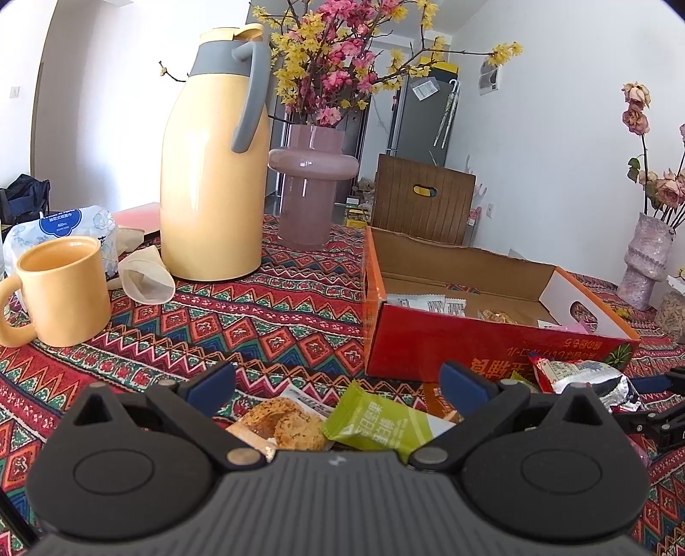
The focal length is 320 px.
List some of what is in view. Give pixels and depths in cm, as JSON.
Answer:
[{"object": "patterned tablecloth", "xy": [274, 324], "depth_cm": 31.1}, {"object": "green packet", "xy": [377, 423], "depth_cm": 18.7}, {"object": "cookie packet", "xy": [278, 423], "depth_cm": 17.8}]

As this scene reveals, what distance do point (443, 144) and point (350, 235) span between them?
2.695m

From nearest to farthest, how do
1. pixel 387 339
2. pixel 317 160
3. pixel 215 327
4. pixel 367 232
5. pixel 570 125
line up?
pixel 387 339, pixel 215 327, pixel 367 232, pixel 317 160, pixel 570 125

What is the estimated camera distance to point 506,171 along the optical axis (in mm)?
1657

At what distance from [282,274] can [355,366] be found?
0.626 ft

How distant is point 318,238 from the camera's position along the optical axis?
1.702 feet

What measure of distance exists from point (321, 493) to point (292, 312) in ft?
0.943

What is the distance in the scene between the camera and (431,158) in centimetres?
287.5

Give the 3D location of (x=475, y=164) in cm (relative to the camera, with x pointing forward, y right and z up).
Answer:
(213.0, 102.7, 90.5)

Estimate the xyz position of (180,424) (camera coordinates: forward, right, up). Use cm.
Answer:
(6.7, -3.9, -3.5)

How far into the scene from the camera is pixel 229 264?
369mm

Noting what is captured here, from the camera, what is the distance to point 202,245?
344mm

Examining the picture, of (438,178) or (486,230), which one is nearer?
(438,178)

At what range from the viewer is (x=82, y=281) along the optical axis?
0.210 meters

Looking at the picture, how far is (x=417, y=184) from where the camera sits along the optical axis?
1.187 m

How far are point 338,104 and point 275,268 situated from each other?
26.9 centimetres

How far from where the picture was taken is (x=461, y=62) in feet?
7.958

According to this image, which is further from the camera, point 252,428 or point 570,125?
point 570,125
